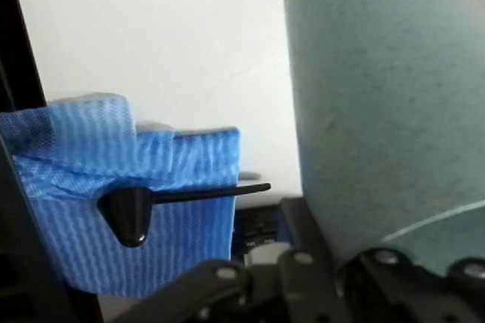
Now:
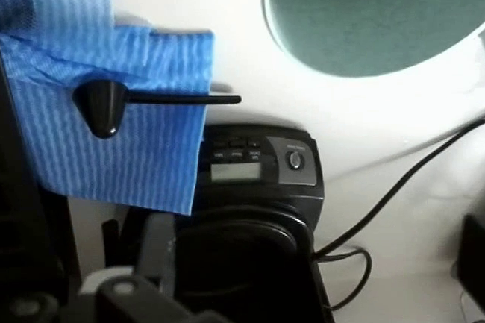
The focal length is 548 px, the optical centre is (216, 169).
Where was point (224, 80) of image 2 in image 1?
[252, 169]
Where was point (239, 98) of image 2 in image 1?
[268, 185]
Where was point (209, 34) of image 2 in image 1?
[234, 131]
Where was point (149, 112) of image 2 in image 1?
[176, 207]
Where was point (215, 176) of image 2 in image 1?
[247, 264]
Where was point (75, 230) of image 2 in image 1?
[103, 316]
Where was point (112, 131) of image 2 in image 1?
[140, 239]
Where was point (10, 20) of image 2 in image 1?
[28, 140]
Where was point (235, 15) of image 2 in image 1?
[262, 110]
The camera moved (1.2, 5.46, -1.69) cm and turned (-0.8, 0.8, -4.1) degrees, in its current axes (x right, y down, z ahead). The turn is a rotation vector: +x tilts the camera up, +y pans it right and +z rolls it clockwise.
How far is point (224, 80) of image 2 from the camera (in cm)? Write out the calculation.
In image 1: (252, 169)
Lens distortion: small
Without the rotation = (252, 169) rotated by (0.8, -0.8, 4.1) degrees = (245, 164)
Parallax in y = 164 - 80 = 84 px
Pixels from centre = 164 - 169 = -5 px
Depth = (focal length * move down - pixels from centre * move ahead) / parallax = (548 * 5.46 - (-5) * (-1.69)) / 84 = (2992.08 - 8.45) / 84 = 2983.63 / 84 = 35.5 cm
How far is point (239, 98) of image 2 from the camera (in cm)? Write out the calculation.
In image 1: (268, 185)
Lens distortion: small
Without the rotation = (268, 185) rotated by (0.8, -0.8, 4.1) degrees = (259, 181)
Parallax in y = 181 - 98 = 83 px
Pixels from centre = 181 - 169 = 12 px
Depth = (focal length * move down - pixels from centre * move ahead) / parallax = (548 * 5.46 - 12 * (-1.69)) / 83 = (2992.08 - (-20.28)) / 83 = 3012.36 / 83 = 36.3 cm
